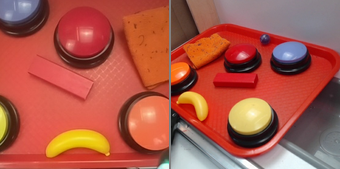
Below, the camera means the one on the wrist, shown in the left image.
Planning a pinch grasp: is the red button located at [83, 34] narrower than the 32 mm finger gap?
No

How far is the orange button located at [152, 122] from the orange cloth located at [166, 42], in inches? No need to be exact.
5 in

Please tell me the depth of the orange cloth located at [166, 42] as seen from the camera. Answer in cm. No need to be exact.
29 cm

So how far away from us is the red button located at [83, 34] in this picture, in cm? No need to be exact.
27 cm

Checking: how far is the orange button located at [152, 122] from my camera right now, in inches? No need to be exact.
10 in

